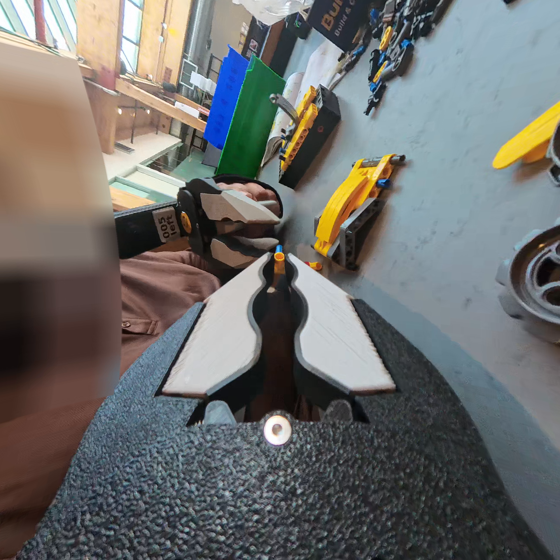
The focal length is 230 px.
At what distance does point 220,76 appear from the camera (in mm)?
774

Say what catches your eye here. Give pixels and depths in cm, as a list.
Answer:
- pebbled dark-grey housing (272, 500): 4.2 cm
- brown shirt (157, 290): 35.2 cm

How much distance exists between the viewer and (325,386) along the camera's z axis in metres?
0.07

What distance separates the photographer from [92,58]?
12.570 ft

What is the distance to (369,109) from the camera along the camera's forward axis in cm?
19.7

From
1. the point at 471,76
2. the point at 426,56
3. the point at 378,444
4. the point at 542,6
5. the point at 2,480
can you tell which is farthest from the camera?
the point at 2,480

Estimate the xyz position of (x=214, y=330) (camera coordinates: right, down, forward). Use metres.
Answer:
(-0.023, 0.018, 0.082)

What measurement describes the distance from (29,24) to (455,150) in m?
6.50

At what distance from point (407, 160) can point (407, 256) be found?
2.60 inches

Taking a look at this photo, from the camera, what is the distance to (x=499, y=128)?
0.336 ft

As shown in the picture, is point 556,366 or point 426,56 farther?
point 426,56

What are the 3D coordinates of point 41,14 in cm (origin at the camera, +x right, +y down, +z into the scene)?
(-344.0, -382.3, 338.6)

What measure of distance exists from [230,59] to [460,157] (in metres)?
0.94

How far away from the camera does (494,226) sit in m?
0.09

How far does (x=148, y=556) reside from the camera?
0.119 feet

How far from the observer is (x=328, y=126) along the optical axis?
26.3 cm

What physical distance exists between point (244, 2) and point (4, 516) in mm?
695

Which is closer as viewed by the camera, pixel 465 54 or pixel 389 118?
pixel 465 54
